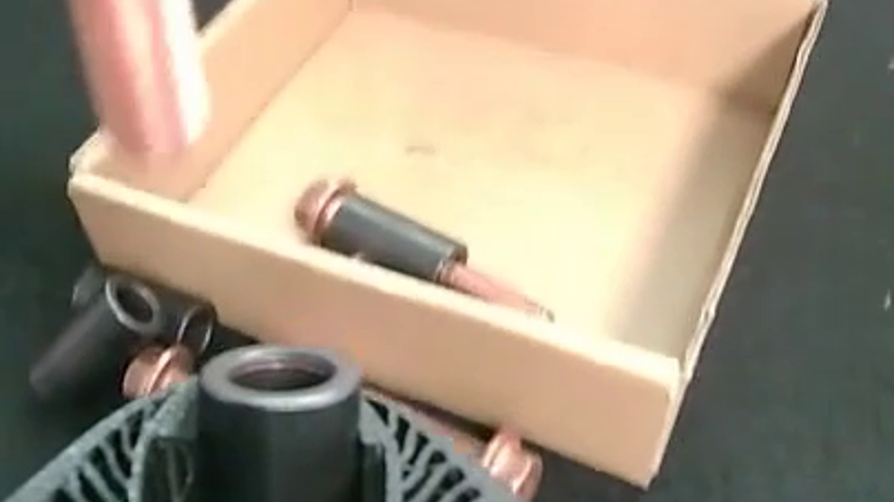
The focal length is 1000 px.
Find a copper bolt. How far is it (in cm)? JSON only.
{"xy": [151, 363], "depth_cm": 23.6}
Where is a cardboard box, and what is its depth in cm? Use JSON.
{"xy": [565, 98], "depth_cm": 31.4}
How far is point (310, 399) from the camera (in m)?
0.115
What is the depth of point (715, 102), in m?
0.309
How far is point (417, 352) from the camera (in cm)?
22.6
